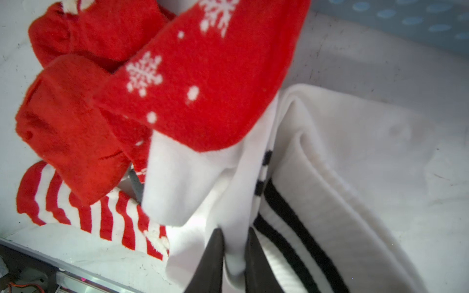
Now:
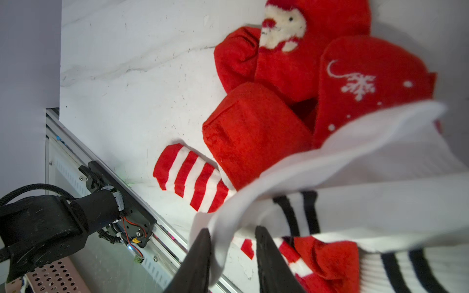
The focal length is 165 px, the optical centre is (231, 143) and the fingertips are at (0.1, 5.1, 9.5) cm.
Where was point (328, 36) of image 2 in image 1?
out of view
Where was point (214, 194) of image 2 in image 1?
[100, 204]
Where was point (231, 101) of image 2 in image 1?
[37, 80]
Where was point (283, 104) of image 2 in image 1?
[94, 65]
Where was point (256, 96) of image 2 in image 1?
[61, 64]
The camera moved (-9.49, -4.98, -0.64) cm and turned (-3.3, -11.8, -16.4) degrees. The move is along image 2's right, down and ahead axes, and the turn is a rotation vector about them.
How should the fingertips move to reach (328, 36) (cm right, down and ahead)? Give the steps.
Same point in image 1: out of view, so can't triangulate
Depth ≈ 13.4 cm
Right of the camera ≈ 7.9 cm
Down from the camera ≈ -8.1 cm
Offset = (right, down, depth) - fingertips = (7.9, -8.1, 13.4) - (0.1, 5.1, 9.5) = (7.8, -13.2, 3.9) cm
If I closed now, would that point be between the fingertips? no
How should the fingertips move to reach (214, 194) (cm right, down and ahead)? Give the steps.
Same point in image 1: (100, 204)
Lens distortion: small
Corrected for the turn = (100, 204) rotated by (3.3, 11.8, 16.4) degrees = (141, 157)
Shift in x = 141 - 214 = -73 px
Pixels from centre = 141 - 231 = -90 px
Depth = (focal length · move right - pixels from centre · move ahead) / shift = (165 · (-9.49) - (-90) · (-0.64)) / (-73) = (-1565.85 - 57.6) / (-73) = -1623.45 / (-73) = 22.2 cm
Right of the camera ≈ -2.3 cm
Down from the camera ≈ 6.5 cm
Offset = (right, down, depth) - fingertips = (-2.3, 6.5, 22.2) - (0.1, 5.1, 9.5) = (-2.4, 1.4, 12.7) cm
If I closed now, would that point be between the fingertips? no
